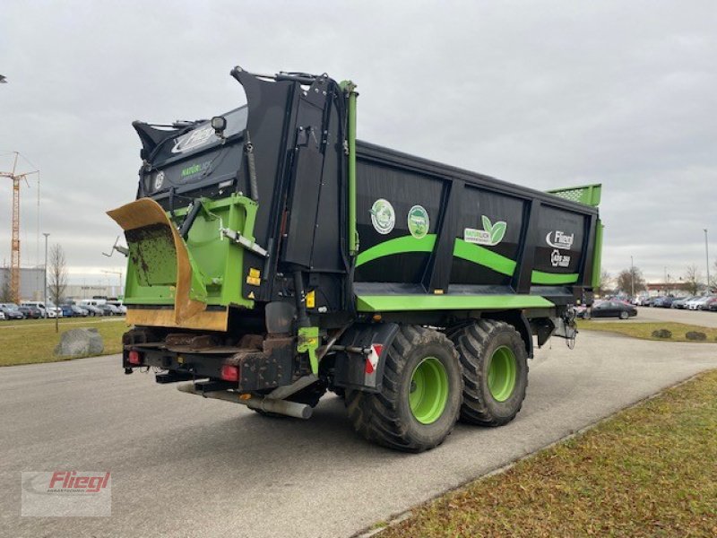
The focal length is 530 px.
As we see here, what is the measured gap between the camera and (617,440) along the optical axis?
5395 mm

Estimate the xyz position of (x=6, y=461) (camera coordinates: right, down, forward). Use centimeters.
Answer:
(-360, 197, 541)

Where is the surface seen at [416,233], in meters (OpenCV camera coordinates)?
(0.67, -0.41, 6.12)

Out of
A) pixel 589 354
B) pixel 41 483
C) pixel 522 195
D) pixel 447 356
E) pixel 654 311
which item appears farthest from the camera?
pixel 654 311

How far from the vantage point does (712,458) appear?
4832 mm

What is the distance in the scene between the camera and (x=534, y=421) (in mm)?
6629

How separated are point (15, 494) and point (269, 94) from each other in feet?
13.4

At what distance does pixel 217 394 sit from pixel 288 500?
5.11 ft

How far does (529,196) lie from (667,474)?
439cm

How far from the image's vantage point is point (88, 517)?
396 centimetres

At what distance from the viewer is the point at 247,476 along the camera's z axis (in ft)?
15.8

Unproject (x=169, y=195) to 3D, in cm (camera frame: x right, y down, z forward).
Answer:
(-194, -76, 544)

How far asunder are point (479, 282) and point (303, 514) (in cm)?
417

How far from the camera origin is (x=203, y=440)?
596cm

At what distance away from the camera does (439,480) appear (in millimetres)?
4613

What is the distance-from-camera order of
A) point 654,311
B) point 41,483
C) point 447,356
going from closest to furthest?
1. point 41,483
2. point 447,356
3. point 654,311

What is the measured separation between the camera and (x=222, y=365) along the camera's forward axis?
179 inches

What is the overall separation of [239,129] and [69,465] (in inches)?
146

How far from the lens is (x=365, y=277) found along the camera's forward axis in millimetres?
5648

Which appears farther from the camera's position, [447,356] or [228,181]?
[447,356]

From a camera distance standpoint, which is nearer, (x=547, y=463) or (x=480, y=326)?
(x=547, y=463)

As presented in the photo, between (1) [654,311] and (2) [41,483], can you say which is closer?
(2) [41,483]

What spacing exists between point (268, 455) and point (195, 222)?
8.08 feet
